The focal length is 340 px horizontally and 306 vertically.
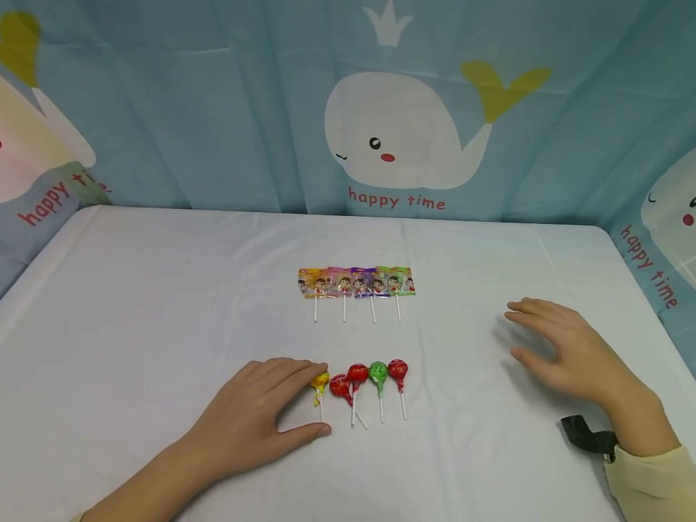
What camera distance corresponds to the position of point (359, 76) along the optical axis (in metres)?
0.445

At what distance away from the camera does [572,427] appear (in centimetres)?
37.7

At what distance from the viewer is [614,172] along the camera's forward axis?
54.4cm

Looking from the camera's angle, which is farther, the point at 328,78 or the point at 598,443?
the point at 328,78

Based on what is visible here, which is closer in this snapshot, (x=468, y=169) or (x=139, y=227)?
(x=468, y=169)

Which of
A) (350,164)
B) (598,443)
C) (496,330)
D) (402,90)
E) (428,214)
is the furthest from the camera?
(428,214)

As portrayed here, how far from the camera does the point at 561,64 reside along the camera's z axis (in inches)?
15.23

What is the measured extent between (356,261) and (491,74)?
1.182ft

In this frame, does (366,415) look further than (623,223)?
No

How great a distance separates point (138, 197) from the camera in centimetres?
65.9

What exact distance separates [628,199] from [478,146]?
34.0cm

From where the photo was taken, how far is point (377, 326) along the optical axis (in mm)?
506

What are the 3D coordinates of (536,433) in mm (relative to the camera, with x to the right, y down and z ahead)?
(240, 246, 398)

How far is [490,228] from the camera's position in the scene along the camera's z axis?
63.8cm

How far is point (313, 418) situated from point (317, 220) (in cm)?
37.7

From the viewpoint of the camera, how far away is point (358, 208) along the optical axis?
0.649 metres

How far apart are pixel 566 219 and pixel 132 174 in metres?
0.815

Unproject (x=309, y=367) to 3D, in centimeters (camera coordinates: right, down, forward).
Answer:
(-4.6, 14.6, 42.9)

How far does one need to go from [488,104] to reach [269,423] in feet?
1.679

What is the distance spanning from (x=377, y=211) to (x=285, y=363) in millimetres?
352

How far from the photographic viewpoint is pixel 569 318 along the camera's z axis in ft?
1.300

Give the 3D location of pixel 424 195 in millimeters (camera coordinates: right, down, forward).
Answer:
(140, -133, 604)

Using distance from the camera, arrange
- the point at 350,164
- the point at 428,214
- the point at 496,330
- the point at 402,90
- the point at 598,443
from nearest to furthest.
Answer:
the point at 598,443, the point at 402,90, the point at 496,330, the point at 350,164, the point at 428,214
